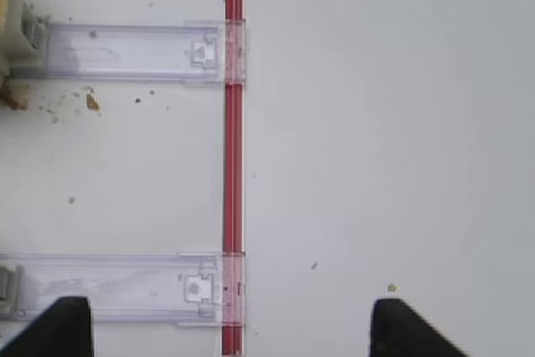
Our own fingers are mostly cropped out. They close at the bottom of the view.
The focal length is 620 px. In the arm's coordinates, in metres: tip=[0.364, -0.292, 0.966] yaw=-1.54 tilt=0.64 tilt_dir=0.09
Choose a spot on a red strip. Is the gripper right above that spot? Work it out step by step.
Red strip: pixel (233, 165)
Going straight down, the gripper lands at: (244, 344)
Gap right in the image ≈ -0.006 m
Gap up in the image ≈ 0.096 m
Image right, in the arm's axes = (cos(yaw), sin(yaw)) = (cos(-1.54), sin(-1.54)) = (0.031, -1.000)
Image up, in the arm's axes = (-sin(yaw), cos(yaw)) = (1.000, 0.031)
Move = gap right × image right + gap up × image up = -0.006 × (0.031, -1.000) + 0.096 × (1.000, 0.031) = (0.096, 0.009) m
Target = tip + move = (0.364, -0.292) + (0.096, 0.009) = (0.460, -0.283) m
Distance to move = √(0.096² + 0.009²) = 0.096 m
Lined up (within 0.02 m)? 0.096 ≥ 0.02, so no
